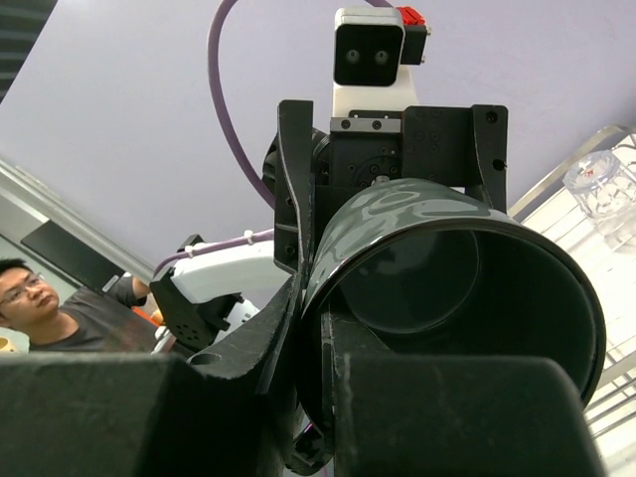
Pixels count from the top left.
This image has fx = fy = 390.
Prompt: What depth would a depth sensor at the camera report for pixel 387,198? A rough figure will do. Spell it out.
Response: One hundred forty-three millimetres

Prompt: Depth to pixel 124,87, please. A rough figure will do. Spell it out.
Response: Six hundred ninety-five millimetres

Prompt: Please determine how far apart pixel 304,131 and pixel 95,273 are. A rough figure will do. Spell it out.
Response: Eight hundred forty-two millimetres

Prompt: Do you think pixel 304,131 or pixel 332,279 is closer to the camera?
Response: Pixel 332,279

Prompt: camera to pixel 95,273 distance pls
A rough figure will do. Spell it out.
Response: Eight hundred eighty millimetres

Prompt: Depth to pixel 397,23, please. A rough figure will do. Spell it out.
Response: Two hundred thirty millimetres

Prompt: what is distance of pixel 606,267 to the camera
A rough figure will do. Spell it out.
Response: Five hundred twenty millimetres

Prompt: What's the distance between pixel 387,198 and pixel 397,23? A rough figure will do. Spell it out.
Response: One hundred forty-four millimetres

